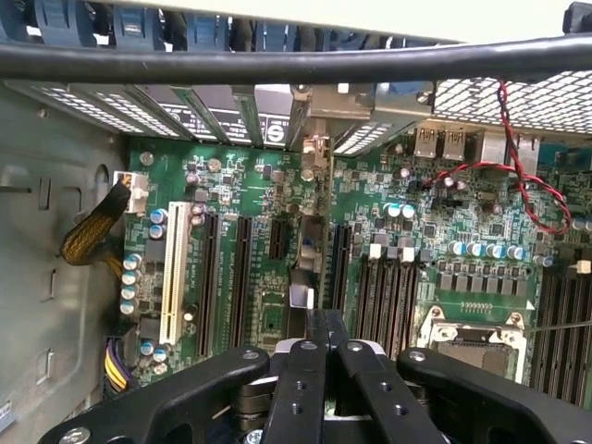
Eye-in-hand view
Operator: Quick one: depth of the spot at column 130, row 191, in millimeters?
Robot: Around 186 mm.
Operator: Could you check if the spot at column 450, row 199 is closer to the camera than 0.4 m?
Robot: Yes.
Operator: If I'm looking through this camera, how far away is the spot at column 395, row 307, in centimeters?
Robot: That's 23.6 cm.
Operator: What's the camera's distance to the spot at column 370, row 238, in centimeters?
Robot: It's roughly 23.5 cm from the lens.
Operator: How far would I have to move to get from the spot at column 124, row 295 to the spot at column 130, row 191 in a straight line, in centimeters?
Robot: About 7.1 cm apart.
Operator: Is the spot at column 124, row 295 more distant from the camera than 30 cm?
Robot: No.
